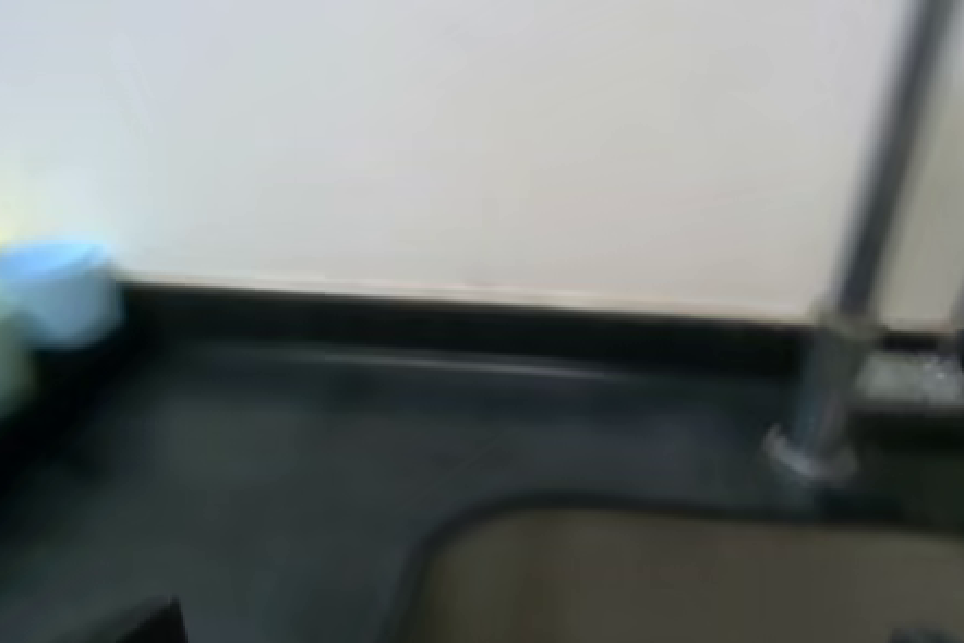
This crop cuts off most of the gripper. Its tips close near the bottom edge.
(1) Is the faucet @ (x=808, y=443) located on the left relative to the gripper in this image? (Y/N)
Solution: N.
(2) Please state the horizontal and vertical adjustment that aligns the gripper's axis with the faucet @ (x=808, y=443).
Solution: 16.0 cm right, then 15.2 cm down.
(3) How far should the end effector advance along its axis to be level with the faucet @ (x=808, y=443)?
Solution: 29.3 cm.
